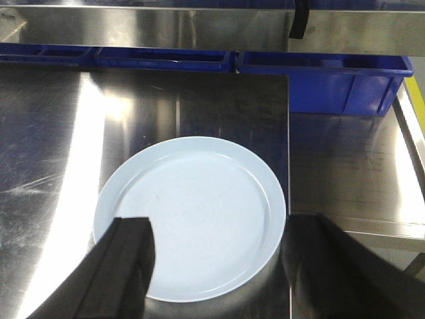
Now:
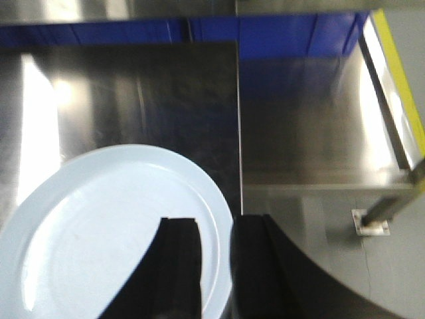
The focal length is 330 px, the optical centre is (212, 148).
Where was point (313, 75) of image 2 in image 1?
[349, 130]
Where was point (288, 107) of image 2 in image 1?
[324, 156]
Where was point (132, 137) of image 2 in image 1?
[201, 136]
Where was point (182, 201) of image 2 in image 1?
[241, 181]
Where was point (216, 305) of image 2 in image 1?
[267, 254]
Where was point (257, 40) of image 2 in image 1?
[298, 95]
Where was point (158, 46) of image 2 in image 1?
[224, 76]
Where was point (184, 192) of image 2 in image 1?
[243, 175]
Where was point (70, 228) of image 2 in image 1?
[152, 192]
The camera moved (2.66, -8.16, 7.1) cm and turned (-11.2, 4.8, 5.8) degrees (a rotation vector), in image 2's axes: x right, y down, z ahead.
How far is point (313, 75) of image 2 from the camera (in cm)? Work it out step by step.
Match in image 1: (349, 130)
Lens distortion: small
Without the rotation = (349, 130) rotated by (11.2, -4.8, -5.8) degrees = (316, 53)
Disparity in y = 53 − 75 = -22 px
Pixels from centre = 53 − 148 = -95 px
Depth = (focal length × move down − pixels from centre × move ahead) / disparity = (330 × (-8.16) − (-95) × 7.1) / (-22) = (-2692.8 − (-674.5)) / (-22) = -2018.3 / (-22) = 91.7 cm
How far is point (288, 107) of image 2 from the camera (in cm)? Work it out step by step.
Match in image 1: (324, 156)
Lens distortion: small
Without the rotation = (324, 156) rotated by (11.2, -4.8, -5.8) degrees = (293, 82)
Disparity in y = 82 − 107 = -25 px
Pixels from centre = 82 − 148 = -66 px
Depth = (focal length × move down − pixels from centre × move ahead) / disparity = (330 × (-8.16) − (-66) × 7.1) / (-25) = (-2692.8 − (-468.6)) / (-25) = -2224.2 / (-25) = 89.0 cm
